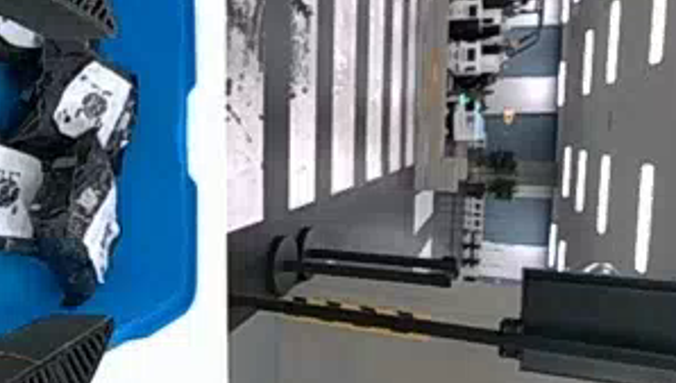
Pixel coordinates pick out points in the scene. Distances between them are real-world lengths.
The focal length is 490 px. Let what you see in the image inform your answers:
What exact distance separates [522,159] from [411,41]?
7477 millimetres

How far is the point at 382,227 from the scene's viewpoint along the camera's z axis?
511.0cm

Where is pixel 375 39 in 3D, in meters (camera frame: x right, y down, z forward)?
(0.327, -1.374, 4.429)

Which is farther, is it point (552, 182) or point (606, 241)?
point (552, 182)

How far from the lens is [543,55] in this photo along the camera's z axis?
1178.4cm

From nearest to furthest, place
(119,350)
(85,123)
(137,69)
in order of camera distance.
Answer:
(85,123) → (137,69) → (119,350)

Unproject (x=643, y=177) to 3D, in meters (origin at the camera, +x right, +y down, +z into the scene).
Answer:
(3.438, -0.161, 5.847)

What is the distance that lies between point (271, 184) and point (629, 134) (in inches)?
226.38

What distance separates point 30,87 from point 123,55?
118 millimetres

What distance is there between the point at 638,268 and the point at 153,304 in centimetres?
646.5

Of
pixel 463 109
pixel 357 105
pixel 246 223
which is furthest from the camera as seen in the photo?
pixel 463 109

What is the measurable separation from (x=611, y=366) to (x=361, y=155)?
281.1 centimetres

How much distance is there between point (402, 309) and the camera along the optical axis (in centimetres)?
257.0

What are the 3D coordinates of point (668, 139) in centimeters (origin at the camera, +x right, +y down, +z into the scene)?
(331.3, -53.4, 521.2)

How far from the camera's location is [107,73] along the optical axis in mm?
346

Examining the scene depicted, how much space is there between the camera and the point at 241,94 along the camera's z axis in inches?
85.01

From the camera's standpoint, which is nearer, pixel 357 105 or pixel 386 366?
pixel 386 366

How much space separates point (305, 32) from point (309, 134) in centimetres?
60.5

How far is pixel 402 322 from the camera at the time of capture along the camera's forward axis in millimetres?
1681

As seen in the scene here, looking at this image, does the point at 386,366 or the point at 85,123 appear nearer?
the point at 85,123

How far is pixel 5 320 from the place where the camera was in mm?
342

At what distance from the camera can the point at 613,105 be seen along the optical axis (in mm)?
7343

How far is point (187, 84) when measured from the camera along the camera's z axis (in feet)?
1.37
